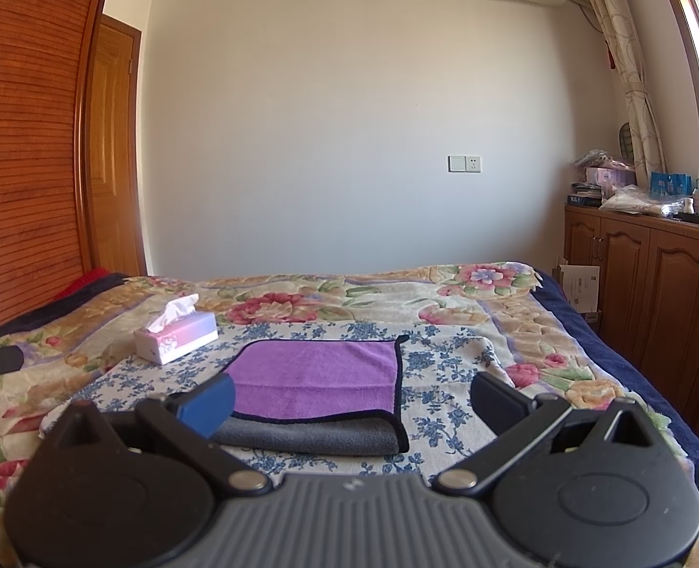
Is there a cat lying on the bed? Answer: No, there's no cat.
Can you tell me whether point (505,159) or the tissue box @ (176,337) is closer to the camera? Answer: the tissue box @ (176,337)
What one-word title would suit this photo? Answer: Bedroom
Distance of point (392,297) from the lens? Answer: around 0.94 m
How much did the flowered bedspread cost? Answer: The photo can't show what the bedspread cost.
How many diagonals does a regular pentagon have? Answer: A regular pentagon has five diagonals.
